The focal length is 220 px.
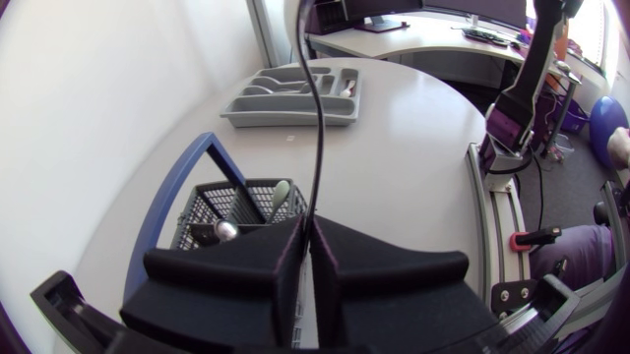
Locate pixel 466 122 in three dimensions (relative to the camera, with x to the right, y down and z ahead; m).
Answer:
(0.400, -0.095, 0.447)

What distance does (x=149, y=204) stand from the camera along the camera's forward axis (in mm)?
455

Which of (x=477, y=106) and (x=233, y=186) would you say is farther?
(x=477, y=106)

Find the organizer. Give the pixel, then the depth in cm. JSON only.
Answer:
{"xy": [285, 120], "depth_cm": 53.8}

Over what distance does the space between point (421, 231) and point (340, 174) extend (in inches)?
7.19

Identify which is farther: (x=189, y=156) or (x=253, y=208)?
(x=253, y=208)

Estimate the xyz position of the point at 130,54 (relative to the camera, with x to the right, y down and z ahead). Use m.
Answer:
(-0.564, -0.341, 0.491)

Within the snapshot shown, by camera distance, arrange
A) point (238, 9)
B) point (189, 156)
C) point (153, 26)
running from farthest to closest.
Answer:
point (238, 9) > point (153, 26) > point (189, 156)

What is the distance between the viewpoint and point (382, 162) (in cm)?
41.5

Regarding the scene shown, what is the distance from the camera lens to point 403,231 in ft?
1.01

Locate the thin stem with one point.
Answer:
(321, 122)

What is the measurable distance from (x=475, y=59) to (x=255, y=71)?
2093 millimetres

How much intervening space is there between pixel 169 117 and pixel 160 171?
26.6cm

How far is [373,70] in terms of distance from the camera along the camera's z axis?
71.5cm

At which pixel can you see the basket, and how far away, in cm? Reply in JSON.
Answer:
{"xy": [213, 212], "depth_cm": 32.4}

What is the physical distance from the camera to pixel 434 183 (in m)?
0.35

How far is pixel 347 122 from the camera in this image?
1.593 ft

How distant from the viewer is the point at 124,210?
1.487 feet

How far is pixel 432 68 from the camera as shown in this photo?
1830mm

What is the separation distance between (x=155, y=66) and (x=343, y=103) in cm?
64.8
